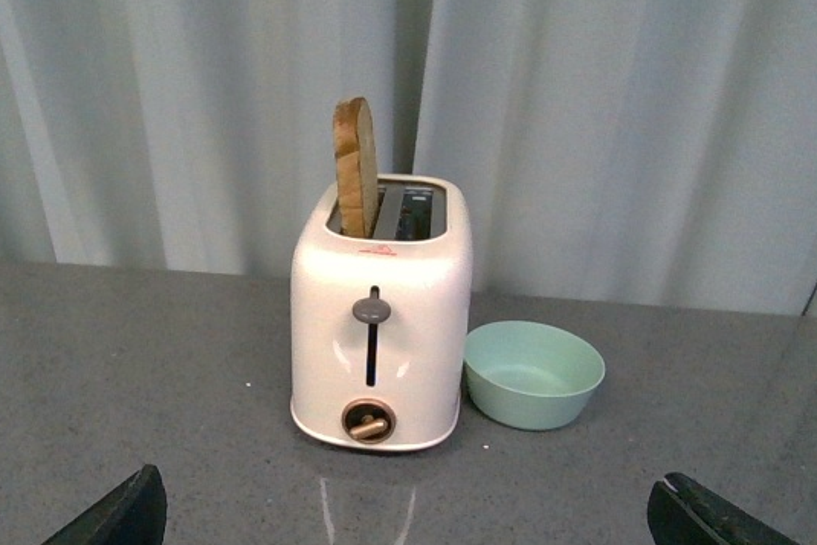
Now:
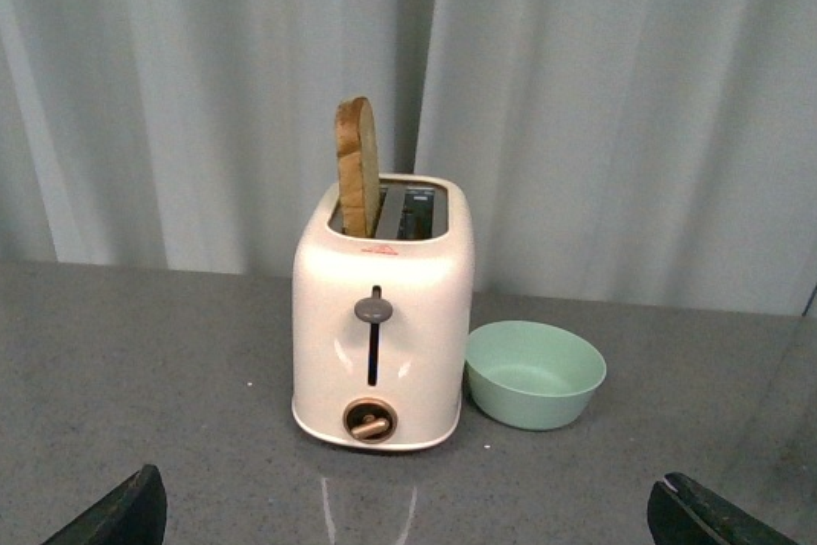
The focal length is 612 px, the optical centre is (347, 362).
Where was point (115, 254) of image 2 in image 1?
[114, 254]
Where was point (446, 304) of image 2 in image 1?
[444, 305]
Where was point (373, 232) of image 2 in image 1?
[371, 233]
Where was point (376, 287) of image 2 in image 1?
[374, 288]
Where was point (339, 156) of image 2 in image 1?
[337, 156]
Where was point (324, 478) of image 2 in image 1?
[323, 479]
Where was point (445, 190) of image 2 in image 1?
[443, 190]
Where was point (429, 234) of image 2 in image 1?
[428, 234]
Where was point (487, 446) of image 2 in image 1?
[486, 446]
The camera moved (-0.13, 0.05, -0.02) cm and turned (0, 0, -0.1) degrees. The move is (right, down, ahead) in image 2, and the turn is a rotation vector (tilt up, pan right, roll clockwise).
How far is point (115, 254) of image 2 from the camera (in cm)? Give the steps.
Match in image 1: (114, 254)
Lens distortion: small
With the camera's turn undone = (114, 254) rotated by (0, 0, 0.1) degrees = (114, 254)
Parallax in x = 114 − 115 = -1 px, too small to triangulate
Estimated depth ≈ 78.4 cm
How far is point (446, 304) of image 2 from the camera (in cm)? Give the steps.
Match in image 1: (444, 305)
Lens distortion: small
With the camera's turn undone = (444, 305) rotated by (0, 0, 0.1) degrees = (444, 305)
Parallax in x = 444 − 446 = -2 px, too small to triangulate
Estimated depth ≈ 40.1 cm
